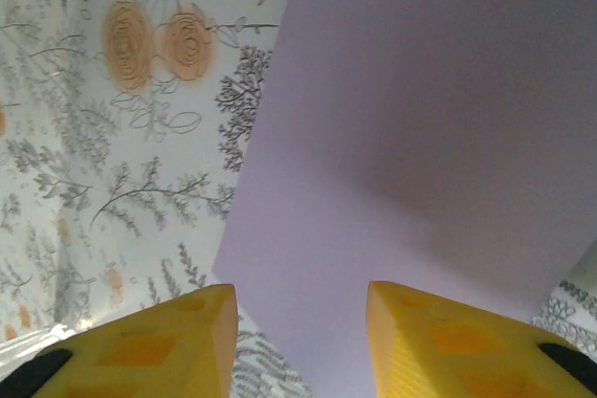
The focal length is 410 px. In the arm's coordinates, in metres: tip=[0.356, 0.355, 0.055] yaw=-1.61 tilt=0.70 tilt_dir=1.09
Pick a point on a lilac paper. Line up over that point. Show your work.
Lilac paper: at (439, 144)
Where the gripper would land: (379, 245)
Gap right in the picture ≈ 0.018 m
Gap up in the picture ≈ 0.033 m
Picture right, in the arm's axes = (cos(yaw), sin(yaw)) = (cos(-1.61), sin(-1.61)) = (-0.039, -0.999)
Picture up, in the arm's axes = (-sin(yaw), cos(yaw)) = (0.999, -0.039)
Move = gap right × picture right + gap up × picture up = 0.018 × (-0.039, -0.999) + 0.033 × (0.999, -0.039) = (0.032, -0.019) m
New position = tip + move = (0.356, 0.355) + (0.032, -0.019) = (0.388, 0.336) m
Length of the move = √(0.032² + (-0.019)²) = 0.037 m
Lined up before the move (within 0.02 m)? 0.037 ≥ 0.02, so no
